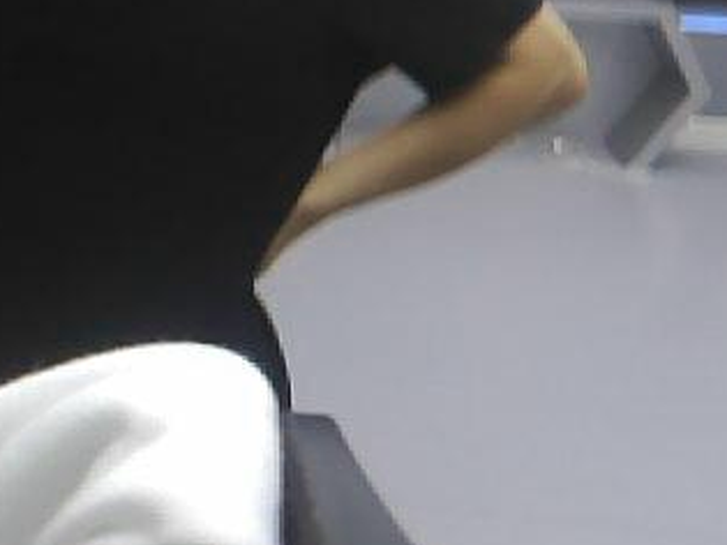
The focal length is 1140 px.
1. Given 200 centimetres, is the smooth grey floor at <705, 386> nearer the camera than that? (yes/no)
no
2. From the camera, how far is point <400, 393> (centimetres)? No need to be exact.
295
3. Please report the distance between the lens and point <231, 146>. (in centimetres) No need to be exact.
112
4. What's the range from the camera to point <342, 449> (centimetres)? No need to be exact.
11
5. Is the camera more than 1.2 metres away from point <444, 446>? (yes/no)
yes
